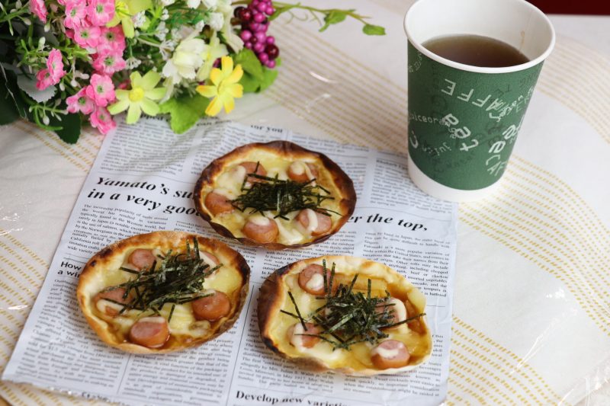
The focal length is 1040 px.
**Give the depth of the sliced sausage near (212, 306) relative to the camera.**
0.535 meters

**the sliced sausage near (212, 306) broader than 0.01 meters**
Yep

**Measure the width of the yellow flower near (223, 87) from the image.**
0.036 meters

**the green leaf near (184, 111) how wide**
0.029 meters

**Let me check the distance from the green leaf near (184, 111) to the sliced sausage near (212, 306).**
0.173 meters

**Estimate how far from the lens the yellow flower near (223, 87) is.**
0.646 meters

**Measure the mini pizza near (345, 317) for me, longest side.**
0.089 meters

